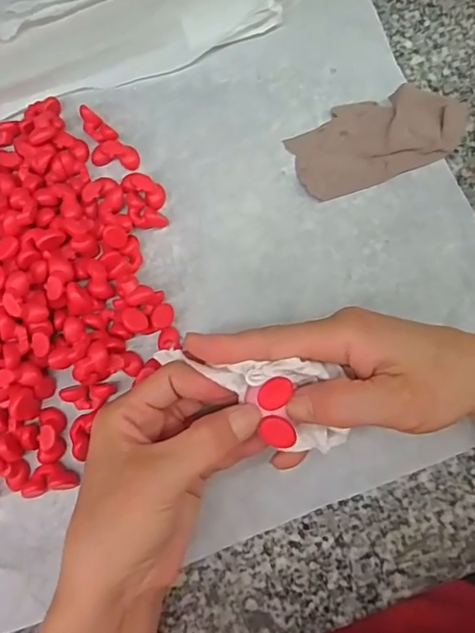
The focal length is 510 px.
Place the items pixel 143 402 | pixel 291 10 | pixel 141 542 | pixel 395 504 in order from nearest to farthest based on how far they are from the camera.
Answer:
pixel 141 542
pixel 143 402
pixel 395 504
pixel 291 10

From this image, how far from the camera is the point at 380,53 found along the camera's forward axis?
0.33 meters

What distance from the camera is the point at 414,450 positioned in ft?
1.02

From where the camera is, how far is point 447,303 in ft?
1.05

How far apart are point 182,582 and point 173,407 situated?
10.4 centimetres

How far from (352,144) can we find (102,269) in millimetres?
179

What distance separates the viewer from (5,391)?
0.30m

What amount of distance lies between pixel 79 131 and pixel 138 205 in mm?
73

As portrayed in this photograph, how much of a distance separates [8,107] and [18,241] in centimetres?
11.5

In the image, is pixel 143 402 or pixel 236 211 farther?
pixel 236 211

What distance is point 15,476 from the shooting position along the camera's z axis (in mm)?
310

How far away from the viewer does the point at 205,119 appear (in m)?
0.34

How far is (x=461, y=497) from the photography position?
0.31 meters

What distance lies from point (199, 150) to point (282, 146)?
2.18 inches

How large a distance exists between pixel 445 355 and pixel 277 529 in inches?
5.78

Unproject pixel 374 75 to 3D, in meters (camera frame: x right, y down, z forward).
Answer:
(0.094, -0.166, 0.333)

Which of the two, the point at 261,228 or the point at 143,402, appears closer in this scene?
the point at 143,402

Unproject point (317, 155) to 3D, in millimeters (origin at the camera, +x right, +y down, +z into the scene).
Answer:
(54, -109, 329)

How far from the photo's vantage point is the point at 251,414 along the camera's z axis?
24.4 cm

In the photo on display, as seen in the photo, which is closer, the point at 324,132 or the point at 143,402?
the point at 143,402

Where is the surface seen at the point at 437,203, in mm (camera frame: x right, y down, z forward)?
(130, -76, 326)

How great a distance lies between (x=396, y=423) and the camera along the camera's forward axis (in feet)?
0.74

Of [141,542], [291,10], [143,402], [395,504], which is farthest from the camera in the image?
[291,10]
